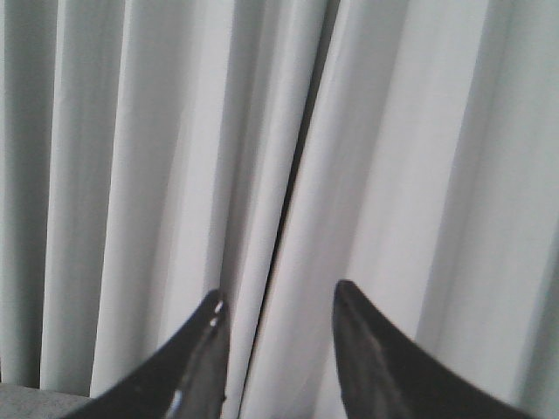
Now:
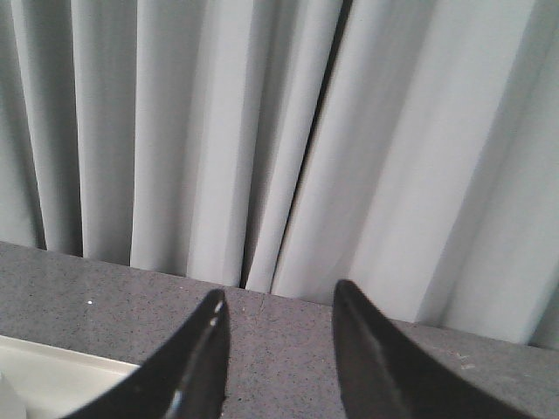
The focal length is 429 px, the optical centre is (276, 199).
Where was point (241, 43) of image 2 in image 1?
[207, 175]
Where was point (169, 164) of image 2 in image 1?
[135, 287]
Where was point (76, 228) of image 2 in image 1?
[34, 357]
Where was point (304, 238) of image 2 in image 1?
[271, 358]
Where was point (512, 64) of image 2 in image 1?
[446, 190]
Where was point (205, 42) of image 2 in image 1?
[175, 174]
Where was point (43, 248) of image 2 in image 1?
out of view
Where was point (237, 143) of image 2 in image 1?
[203, 265]
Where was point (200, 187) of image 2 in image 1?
[166, 309]
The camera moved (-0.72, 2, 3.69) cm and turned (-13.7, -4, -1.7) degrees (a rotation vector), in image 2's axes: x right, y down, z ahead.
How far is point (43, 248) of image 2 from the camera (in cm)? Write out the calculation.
In image 1: out of view, so can't triangulate
Depth ~ 74.4 cm
